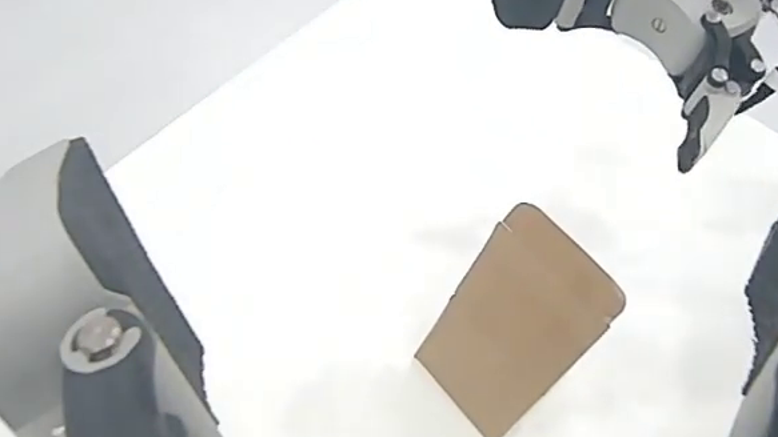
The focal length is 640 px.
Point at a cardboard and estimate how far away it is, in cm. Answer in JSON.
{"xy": [537, 304], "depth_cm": 35.6}
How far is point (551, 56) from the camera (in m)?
0.774
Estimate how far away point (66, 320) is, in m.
0.079
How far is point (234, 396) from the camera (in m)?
0.383
